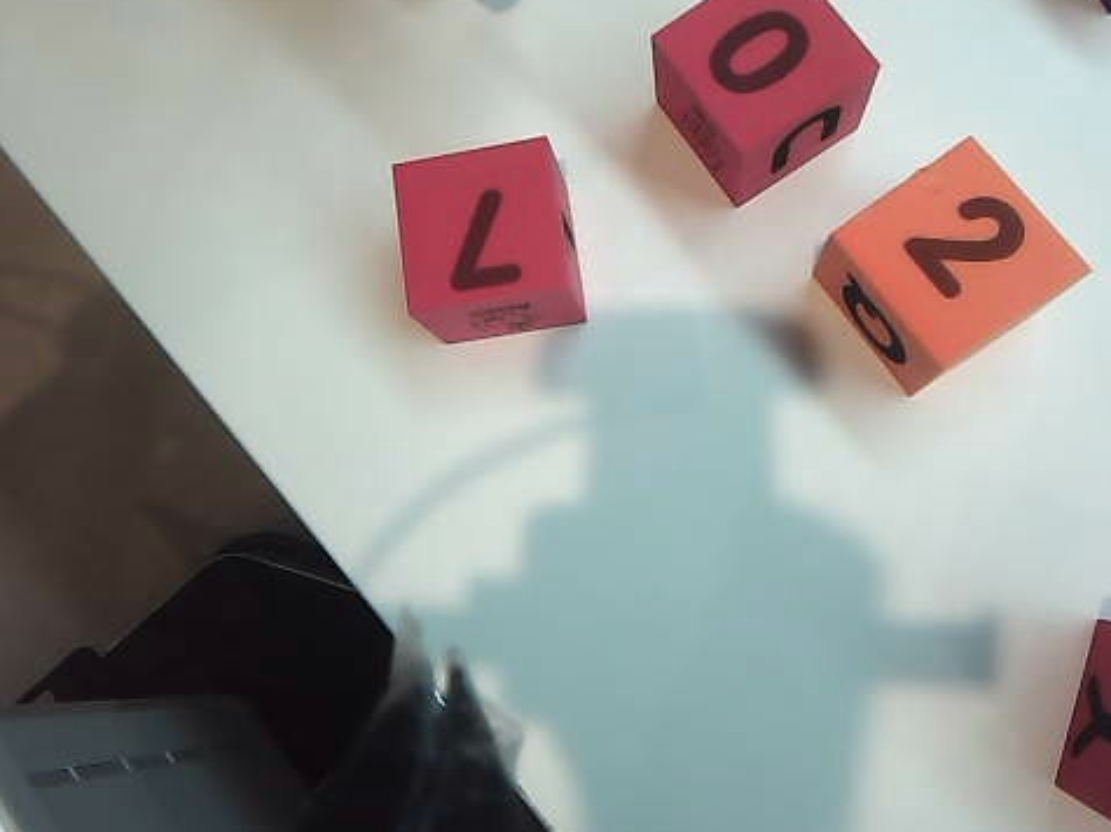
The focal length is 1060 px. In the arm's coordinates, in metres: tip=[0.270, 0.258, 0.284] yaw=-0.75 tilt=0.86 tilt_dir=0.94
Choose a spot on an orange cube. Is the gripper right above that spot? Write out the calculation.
Orange cube: pixel (948, 260)
Spot straight below the gripper: (620, 632)
Error right in the picture ≈ 0.096 m
Error up in the picture ≈ 0.104 m
Picture right, in the arm's axes = (cos(yaw), sin(yaw)) = (cos(-0.75), sin(-0.75)) = (0.732, -0.682)
Picture up, in the arm's axes = (-sin(yaw), cos(yaw)) = (0.682, 0.732)
Move = error right × picture right + error up × picture up = 0.096 × (0.732, -0.682) + 0.104 × (0.682, 0.732) = (0.141, 0.011) m
New position = tip + move = (0.270, 0.258) + (0.141, 0.011) = (0.411, 0.269) m
Distance to move = √(0.141² + 0.011²) = 0.141 m
Lined up (within 0.02 m)? 0.141 ≥ 0.02, so no
